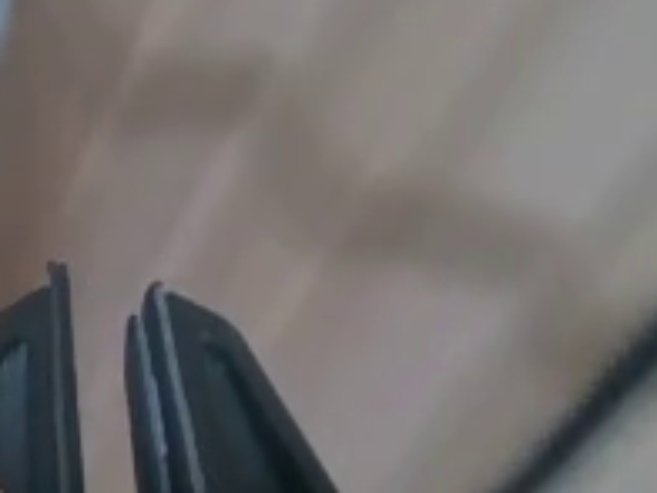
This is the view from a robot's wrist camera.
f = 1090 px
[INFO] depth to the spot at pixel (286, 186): 757 mm
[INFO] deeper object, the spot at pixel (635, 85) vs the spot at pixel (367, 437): the spot at pixel (367, 437)
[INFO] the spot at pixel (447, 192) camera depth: 758 mm
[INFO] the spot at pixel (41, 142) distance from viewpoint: 741 mm
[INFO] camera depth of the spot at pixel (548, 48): 712 mm
